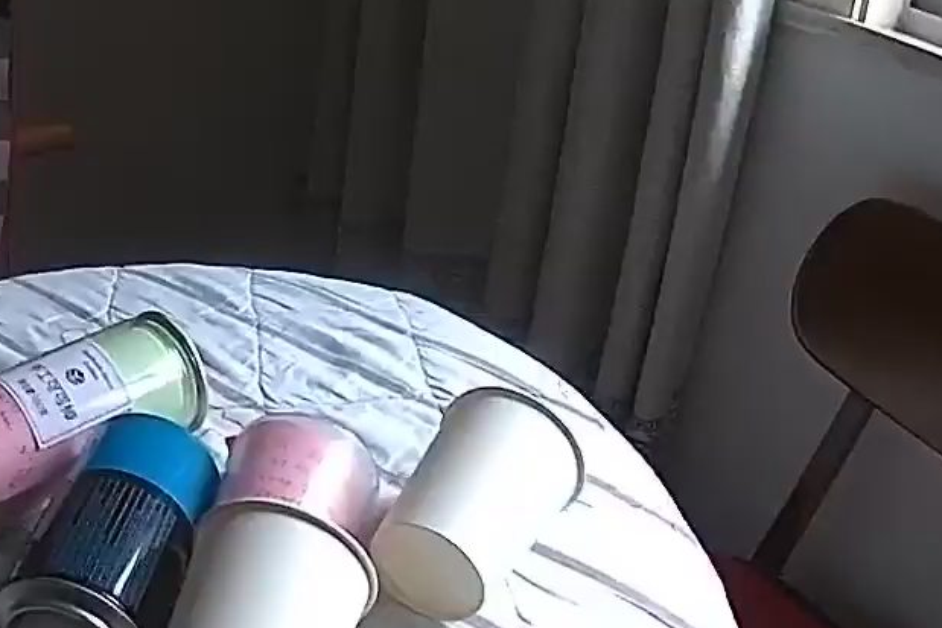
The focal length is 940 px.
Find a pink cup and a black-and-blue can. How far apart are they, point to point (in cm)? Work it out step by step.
Pink cup: at (317, 467), depth ≈ 37.9 cm
Black-and-blue can: at (98, 584), depth ≈ 30.8 cm
Difference across the image ≈ 7.9 cm
Depth difference = 37.9 - 30.8 = 7.1 cm
Total distance = √(difference across the image² + depth difference²) = √(7.9² + 7.1²) = 10.6 cm
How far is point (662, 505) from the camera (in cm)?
48.1
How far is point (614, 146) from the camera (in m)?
0.94
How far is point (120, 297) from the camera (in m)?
0.60
